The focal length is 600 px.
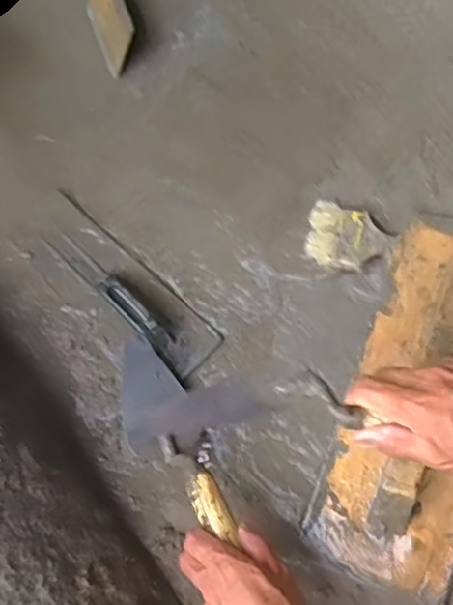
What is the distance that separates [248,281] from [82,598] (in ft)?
1.256

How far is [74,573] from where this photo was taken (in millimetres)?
521

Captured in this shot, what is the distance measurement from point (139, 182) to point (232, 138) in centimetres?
12.9

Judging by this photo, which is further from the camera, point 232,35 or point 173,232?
point 232,35

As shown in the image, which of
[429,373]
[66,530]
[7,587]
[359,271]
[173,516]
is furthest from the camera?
[359,271]

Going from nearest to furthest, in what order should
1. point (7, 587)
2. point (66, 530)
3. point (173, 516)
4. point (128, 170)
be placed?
point (7, 587) → point (66, 530) → point (173, 516) → point (128, 170)

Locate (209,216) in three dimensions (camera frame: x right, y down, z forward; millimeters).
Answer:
(-20, -102, 741)

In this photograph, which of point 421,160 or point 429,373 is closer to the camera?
point 429,373

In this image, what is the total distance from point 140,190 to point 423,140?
35.0 cm

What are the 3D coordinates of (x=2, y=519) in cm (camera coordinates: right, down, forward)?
(-19.3, 18.7, 50.6)

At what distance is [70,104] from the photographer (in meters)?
0.810

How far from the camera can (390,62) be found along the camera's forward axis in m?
0.768

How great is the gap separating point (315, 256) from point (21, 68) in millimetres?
466

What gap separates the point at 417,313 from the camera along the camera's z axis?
64.9 centimetres

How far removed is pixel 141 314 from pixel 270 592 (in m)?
0.325

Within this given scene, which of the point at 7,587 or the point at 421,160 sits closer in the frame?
the point at 7,587

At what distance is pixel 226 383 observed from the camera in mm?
682

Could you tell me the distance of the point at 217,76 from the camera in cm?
81.2

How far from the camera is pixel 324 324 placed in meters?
0.691

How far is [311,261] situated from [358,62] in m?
0.272

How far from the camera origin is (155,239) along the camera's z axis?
0.741 meters

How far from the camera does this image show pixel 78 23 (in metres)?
0.853

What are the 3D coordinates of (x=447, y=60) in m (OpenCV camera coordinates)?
(0.268, -0.290, 0.741)
